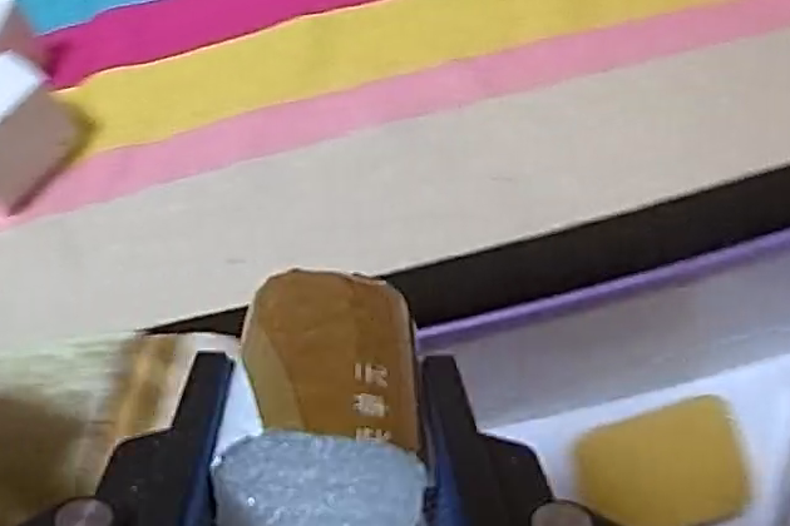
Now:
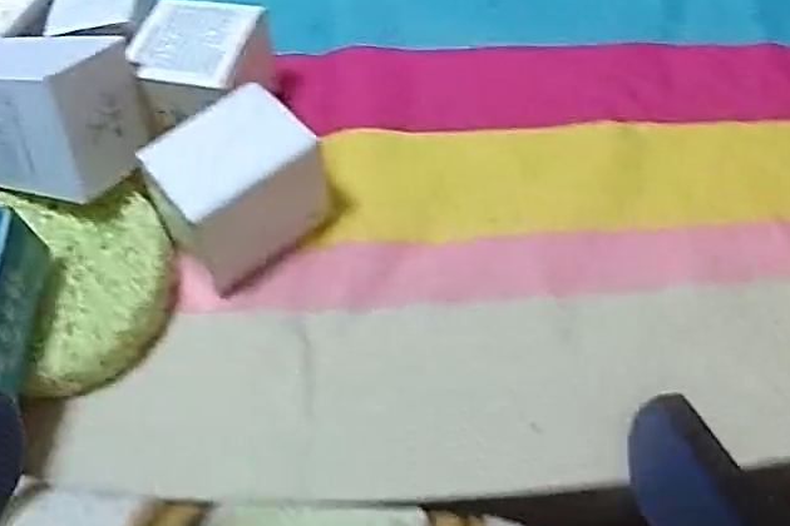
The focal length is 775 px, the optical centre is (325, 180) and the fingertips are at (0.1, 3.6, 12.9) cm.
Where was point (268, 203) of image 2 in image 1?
[18, 136]
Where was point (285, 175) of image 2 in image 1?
[21, 113]
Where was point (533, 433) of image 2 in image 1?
[232, 265]
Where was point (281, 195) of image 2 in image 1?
[27, 129]
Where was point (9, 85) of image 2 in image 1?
out of view
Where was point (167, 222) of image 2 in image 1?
out of view
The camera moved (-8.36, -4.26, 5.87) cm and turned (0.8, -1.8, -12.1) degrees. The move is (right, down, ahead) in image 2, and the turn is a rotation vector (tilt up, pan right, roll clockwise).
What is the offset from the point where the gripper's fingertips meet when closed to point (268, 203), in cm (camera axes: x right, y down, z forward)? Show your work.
Same point in image 1: (18, 136)
Lens distortion: too large to triangulate
Estimated depth: about 21.7 cm
Right of the camera = (x - centre x) * depth / focal length = (268 - 325) * 21.7 / 775 = -1.6 cm
Down from the camera = (y - centre y) * depth / focal length = (203 - 180) * 21.7 / 775 = 0.6 cm
Offset = (right, down, depth) - fingertips = (-1.6, 0.6, 21.7) - (0.1, 3.6, 12.9) = (-1.7, -3.0, 8.8) cm
Between the fingers? no
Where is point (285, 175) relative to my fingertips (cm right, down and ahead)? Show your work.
Same point in image 1: (21, 113)
Lens distortion: too large to triangulate
Estimated depth: about 21.5 cm
Right of the camera = (x - centre x) * depth / focal length = (285 - 325) * 21.5 / 775 = -1.1 cm
Down from the camera = (y - centre y) * depth / focal length = (175 - 180) * 21.5 / 775 = -0.1 cm
Offset = (right, down, depth) - fingertips = (-1.1, -0.1, 21.5) - (0.1, 3.6, 12.9) = (-1.2, -3.7, 8.6) cm
Between the fingers? no
